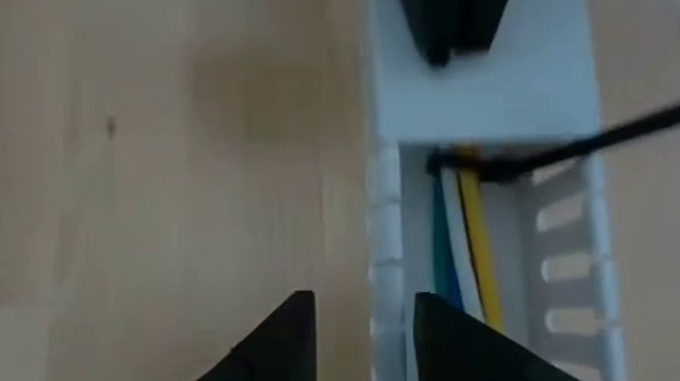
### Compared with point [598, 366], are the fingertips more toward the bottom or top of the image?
top

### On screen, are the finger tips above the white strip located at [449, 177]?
no

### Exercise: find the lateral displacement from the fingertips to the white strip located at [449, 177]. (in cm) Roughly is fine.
3 cm right

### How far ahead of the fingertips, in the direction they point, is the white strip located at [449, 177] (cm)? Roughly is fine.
3 cm

